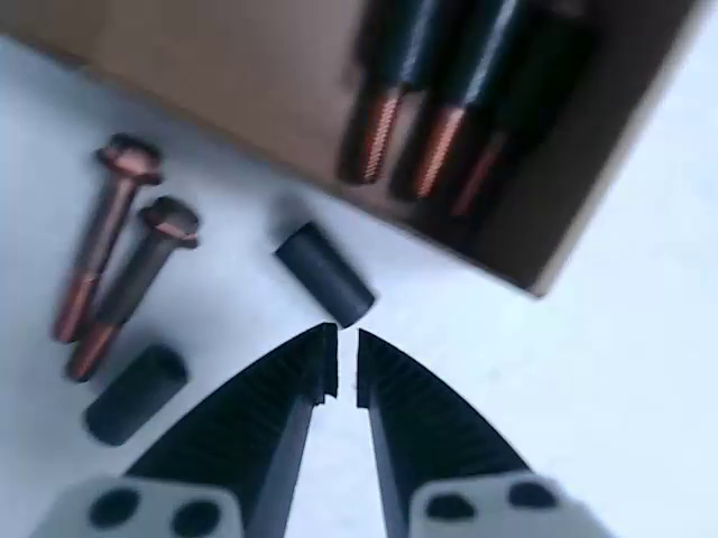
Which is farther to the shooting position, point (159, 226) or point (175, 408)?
point (175, 408)

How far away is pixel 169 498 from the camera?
75 millimetres

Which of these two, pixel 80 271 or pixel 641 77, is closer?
pixel 641 77

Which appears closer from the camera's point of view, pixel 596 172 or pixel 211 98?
pixel 596 172

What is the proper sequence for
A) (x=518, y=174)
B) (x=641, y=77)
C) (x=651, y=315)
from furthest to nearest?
(x=651, y=315) > (x=518, y=174) > (x=641, y=77)

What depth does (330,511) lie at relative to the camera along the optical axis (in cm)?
19.6

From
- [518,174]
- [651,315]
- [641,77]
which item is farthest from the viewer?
[651,315]

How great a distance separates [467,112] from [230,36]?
8.0 cm

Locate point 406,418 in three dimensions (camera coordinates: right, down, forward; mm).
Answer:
(7, 30, 102)

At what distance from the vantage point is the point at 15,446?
189 mm

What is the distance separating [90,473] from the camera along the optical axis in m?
0.192

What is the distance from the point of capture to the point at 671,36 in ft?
0.370

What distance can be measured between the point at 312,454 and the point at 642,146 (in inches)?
6.43

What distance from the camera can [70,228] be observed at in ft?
0.575

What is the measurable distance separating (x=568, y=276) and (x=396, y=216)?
0.067m

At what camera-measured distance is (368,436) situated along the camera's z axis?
0.191m

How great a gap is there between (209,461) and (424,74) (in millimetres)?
123

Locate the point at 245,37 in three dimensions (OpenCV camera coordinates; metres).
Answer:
(-0.040, -0.075, 0.163)

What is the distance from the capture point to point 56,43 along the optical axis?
16.1 cm

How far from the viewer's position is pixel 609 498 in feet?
0.651

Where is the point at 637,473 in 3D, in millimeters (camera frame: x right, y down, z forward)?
(104, 79, 197)

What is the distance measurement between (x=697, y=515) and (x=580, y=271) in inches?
4.44

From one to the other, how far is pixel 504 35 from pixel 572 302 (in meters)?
0.095
